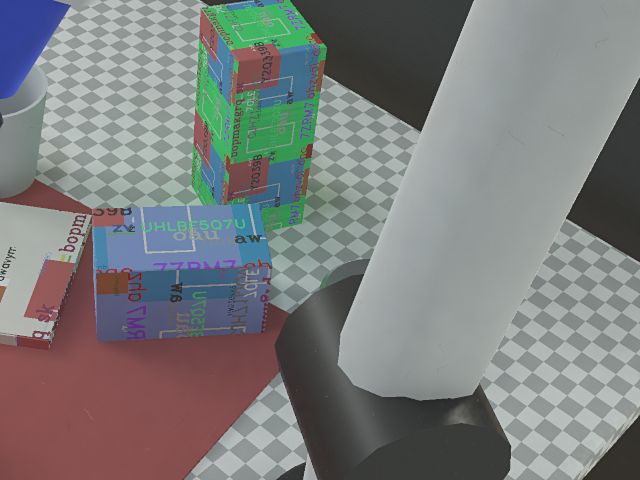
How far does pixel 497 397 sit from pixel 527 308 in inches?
4.04

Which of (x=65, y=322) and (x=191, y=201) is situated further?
(x=191, y=201)

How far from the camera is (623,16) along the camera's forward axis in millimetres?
454

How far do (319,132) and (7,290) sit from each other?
1.124 feet

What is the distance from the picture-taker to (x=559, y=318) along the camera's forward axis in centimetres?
94.9

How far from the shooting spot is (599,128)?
49.5 cm

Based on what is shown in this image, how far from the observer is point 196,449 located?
809 mm

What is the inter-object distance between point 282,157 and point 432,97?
0.256 meters

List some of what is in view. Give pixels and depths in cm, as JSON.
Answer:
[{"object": "box", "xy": [256, 108], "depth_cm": 88.8}]

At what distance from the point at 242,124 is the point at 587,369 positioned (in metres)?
0.325

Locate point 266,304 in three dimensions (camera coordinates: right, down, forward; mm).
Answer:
(-40, 48, 875)

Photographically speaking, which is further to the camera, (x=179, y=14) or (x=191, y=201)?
(x=179, y=14)

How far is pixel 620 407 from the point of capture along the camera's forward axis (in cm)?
88.7

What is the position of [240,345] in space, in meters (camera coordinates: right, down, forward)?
(-0.059, 0.079, 0.884)

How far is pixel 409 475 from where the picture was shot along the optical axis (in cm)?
60.2

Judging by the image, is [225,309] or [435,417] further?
[225,309]

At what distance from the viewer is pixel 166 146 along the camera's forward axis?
105.2 centimetres

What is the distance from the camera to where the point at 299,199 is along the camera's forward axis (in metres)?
0.975
